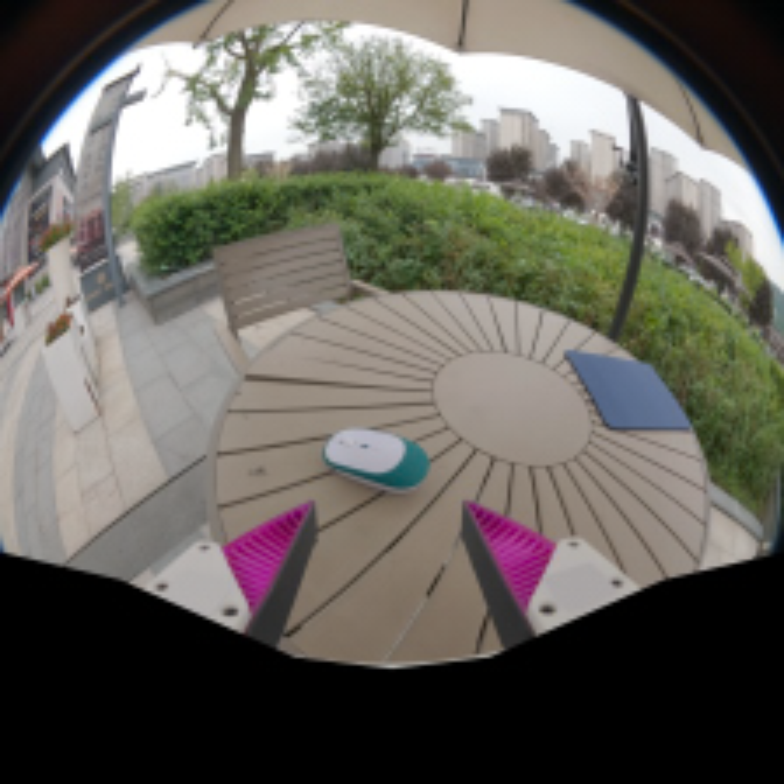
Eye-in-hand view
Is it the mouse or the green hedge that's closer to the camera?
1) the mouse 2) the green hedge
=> 1)
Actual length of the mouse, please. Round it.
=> 0.1 m.
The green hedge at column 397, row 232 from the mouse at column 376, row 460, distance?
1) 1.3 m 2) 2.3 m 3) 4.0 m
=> 2)
